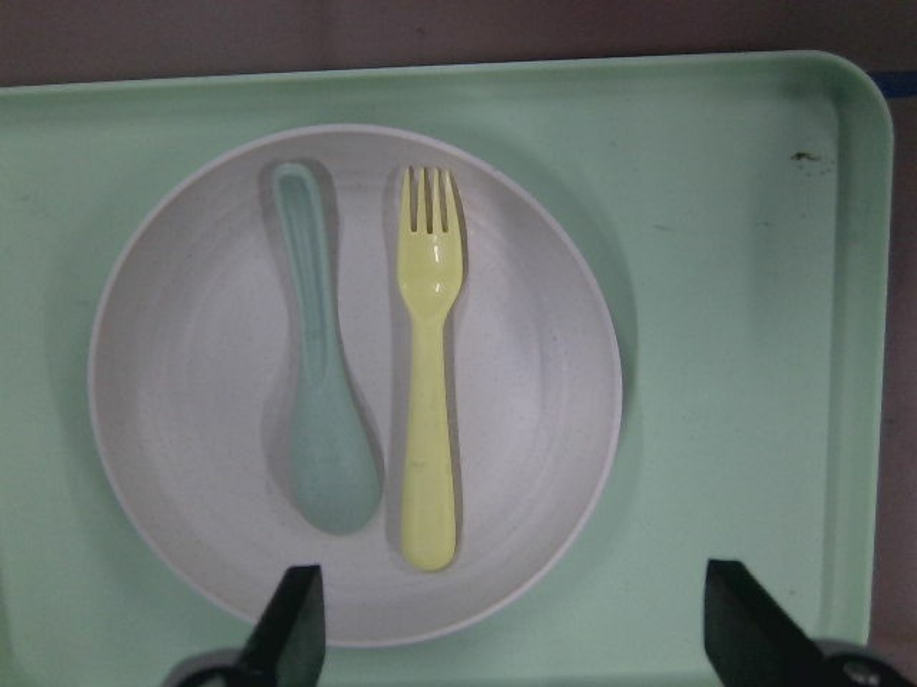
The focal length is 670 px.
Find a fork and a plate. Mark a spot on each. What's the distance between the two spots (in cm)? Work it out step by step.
Fork: pixel (431, 256), depth ~ 25.7 cm
Plate: pixel (192, 349), depth ~ 26.8 cm
Difference in the image plane ~ 10.3 cm
Depth difference = 26.8 - 25.7 = 1.1 cm
Distance = sqrt(difference in the image plane**2 + depth difference**2) = sqrt(10.3**2 + 1.1**2) = 10.4 cm
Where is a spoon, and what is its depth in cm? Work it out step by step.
Position in the image: (335, 475)
Edges: (304, 166), (341, 533)
Span in pixels = sqrt((341 - 304)**2 + (533 - 166)**2) = 369 px
Real span ~ 14.9 cm
Depth = focal length * real span / span in pixels = 670 * 14.9 / 369 = 27.1 cm
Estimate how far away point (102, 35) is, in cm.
25.3
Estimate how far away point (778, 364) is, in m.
0.273
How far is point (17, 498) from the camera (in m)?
0.279
